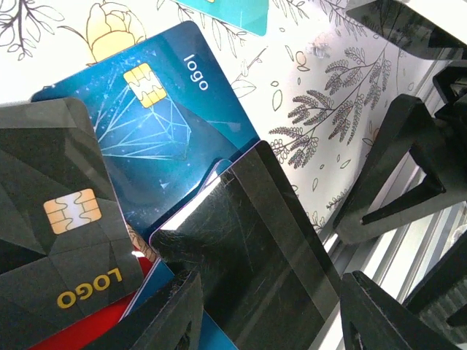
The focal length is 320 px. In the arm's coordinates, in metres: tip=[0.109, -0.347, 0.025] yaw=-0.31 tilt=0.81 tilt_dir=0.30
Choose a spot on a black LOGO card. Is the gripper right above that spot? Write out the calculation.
Black LOGO card: pixel (35, 219)
Where the gripper would land: (233, 272)
Gap right in the picture ≈ -0.056 m
Gap up in the picture ≈ 0.025 m
Picture right, in the arm's axes = (cos(yaw), sin(yaw)) = (cos(-0.31), sin(-0.31)) = (0.952, -0.305)
Picture up, in the arm's axes = (-sin(yaw), cos(yaw)) = (0.305, 0.952)
Move = gap right × picture right + gap up × picture up = -0.056 × (0.952, -0.305) + 0.025 × (0.305, 0.952) = (-0.046, 0.041) m
Goal = tip + move = (0.109, -0.347) + (-0.046, 0.041) = (0.063, -0.306) m
Distance to move = √((-0.046)² + 0.041²) = 0.062 m
Lined up (within 0.02 m)? 0.062 ≥ 0.02, so no
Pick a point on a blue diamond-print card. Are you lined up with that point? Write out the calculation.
Blue diamond-print card: pixel (153, 124)
Where the gripper would land: (233, 272)
Gap right in the picture ≈ -0.028 m
Gap up in the picture ≈ 0.050 m
Picture right, in the arm's axes = (cos(yaw), sin(yaw)) = (cos(-0.31), sin(-0.31)) = (0.952, -0.305)
Picture up, in the arm's axes = (-sin(yaw), cos(yaw)) = (0.305, 0.952)
Move = gap right × picture right + gap up × picture up = -0.028 × (0.952, -0.305) + 0.050 × (0.305, 0.952) = (-0.011, 0.056) m
Goal = tip + move = (0.109, -0.347) + (-0.011, 0.056) = (0.098, -0.291) m
Distance to move = √((-0.011)² + 0.056²) = 0.057 m
Lined up (within 0.02 m)? 0.057 ≥ 0.02, so no
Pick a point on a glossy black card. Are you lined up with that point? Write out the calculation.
Glossy black card: pixel (255, 234)
Where the gripper would land: (233, 272)
Gap right in the picture ≈ 0.010 m
Gap up in the picture ≈ 0.013 m
Picture right, in the arm's axes = (cos(yaw), sin(yaw)) = (cos(-0.31), sin(-0.31)) = (0.952, -0.305)
Picture up, in the arm's axes = (-sin(yaw), cos(yaw)) = (0.305, 0.952)
Move = gap right × picture right + gap up × picture up = 0.010 × (0.952, -0.305) + 0.013 × (0.305, 0.952) = (0.013, 0.009) m
Goal = tip + move = (0.109, -0.347) + (0.013, 0.009) = (0.122, -0.338) m
Distance to move = √(0.013² + 0.009²) = 0.016 m
Lined up (within 0.02 m)? 0.016 < 0.02, so yes
